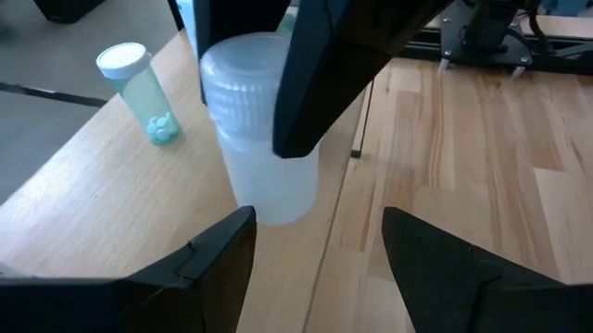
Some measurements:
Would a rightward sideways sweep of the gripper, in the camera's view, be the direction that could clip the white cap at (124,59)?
no
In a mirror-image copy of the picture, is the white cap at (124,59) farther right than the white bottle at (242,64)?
yes
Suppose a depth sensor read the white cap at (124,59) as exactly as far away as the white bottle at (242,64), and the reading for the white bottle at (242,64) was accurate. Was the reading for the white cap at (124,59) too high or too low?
too low
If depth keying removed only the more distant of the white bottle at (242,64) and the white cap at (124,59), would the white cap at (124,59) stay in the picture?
no
